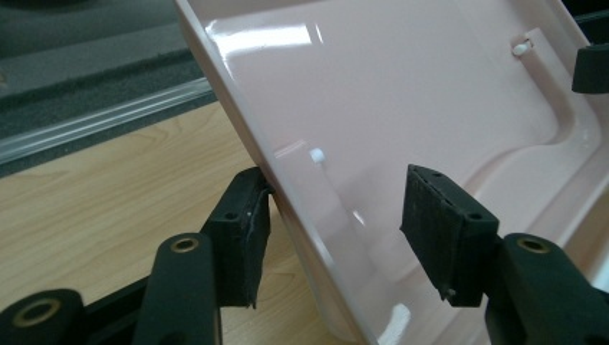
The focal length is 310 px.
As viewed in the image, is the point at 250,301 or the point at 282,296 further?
the point at 282,296

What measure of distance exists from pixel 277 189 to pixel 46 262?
8.21 inches

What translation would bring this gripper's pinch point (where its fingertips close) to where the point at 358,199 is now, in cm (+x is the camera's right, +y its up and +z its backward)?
(1.5, -0.5, -3.2)

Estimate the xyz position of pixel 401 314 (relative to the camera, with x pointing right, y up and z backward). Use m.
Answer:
(0.040, -0.059, -0.130)

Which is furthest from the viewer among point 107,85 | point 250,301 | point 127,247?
point 107,85

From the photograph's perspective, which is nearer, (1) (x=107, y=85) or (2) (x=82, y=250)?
(2) (x=82, y=250)

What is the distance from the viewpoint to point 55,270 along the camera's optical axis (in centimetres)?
20.4

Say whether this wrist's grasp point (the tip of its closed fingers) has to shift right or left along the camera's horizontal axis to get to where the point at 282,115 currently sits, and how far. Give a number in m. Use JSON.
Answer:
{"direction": "left", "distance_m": 0.020}

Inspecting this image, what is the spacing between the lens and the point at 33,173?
24.3 cm

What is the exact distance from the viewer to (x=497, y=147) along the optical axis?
0.604 feet

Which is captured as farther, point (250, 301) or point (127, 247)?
point (127, 247)

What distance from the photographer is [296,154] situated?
128 millimetres

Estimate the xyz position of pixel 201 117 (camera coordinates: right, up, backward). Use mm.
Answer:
(-100, 54, -303)

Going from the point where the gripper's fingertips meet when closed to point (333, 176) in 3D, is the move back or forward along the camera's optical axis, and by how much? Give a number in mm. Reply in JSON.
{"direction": "forward", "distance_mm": 28}

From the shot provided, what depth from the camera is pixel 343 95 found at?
15.7 cm

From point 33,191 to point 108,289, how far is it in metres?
0.10

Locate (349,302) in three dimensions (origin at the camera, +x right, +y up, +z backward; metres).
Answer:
(0.012, -0.036, -0.086)

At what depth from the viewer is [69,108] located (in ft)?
3.39

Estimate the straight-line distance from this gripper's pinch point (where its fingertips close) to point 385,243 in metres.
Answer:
0.05

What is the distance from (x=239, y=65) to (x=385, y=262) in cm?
10.9

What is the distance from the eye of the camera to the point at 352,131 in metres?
0.15

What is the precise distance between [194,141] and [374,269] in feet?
0.69

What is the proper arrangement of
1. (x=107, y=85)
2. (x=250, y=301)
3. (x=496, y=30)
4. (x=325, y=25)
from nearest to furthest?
1. (x=250, y=301)
2. (x=325, y=25)
3. (x=496, y=30)
4. (x=107, y=85)

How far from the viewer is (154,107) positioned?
109.1 centimetres

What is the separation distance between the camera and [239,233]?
0.232ft

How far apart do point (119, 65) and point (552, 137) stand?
4.474ft

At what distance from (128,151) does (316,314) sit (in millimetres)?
205
